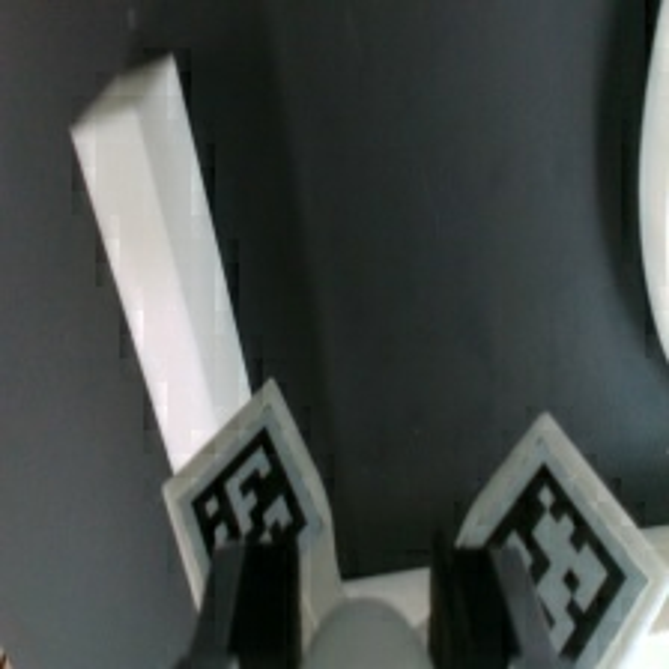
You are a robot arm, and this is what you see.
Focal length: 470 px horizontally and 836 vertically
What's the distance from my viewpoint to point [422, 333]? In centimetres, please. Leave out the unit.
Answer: 18.3
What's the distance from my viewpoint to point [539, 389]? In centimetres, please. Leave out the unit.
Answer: 18.7
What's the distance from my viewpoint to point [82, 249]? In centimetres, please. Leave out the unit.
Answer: 18.1
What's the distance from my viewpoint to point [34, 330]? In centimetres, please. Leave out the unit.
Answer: 19.4
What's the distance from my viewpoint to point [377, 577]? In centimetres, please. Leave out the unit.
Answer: 22.5
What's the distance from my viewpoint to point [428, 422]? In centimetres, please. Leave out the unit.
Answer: 19.6
